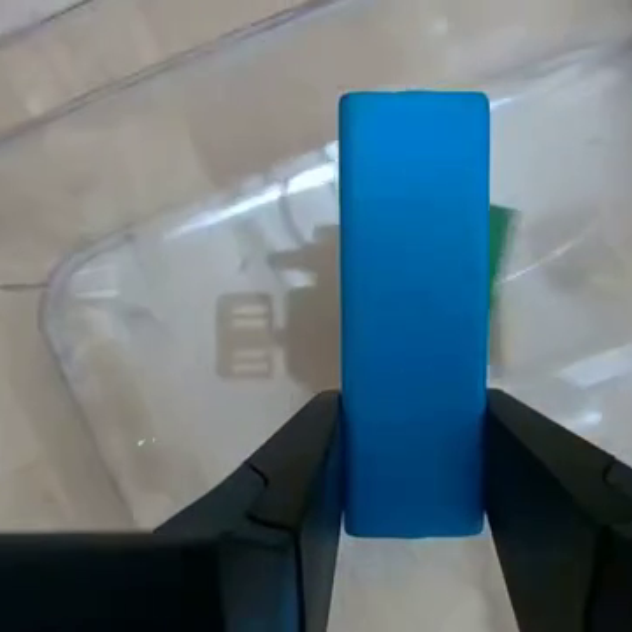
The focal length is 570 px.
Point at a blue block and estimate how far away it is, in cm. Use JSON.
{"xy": [413, 151], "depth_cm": 8.9}
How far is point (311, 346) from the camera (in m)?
0.20
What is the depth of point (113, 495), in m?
0.20
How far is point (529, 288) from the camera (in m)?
0.20
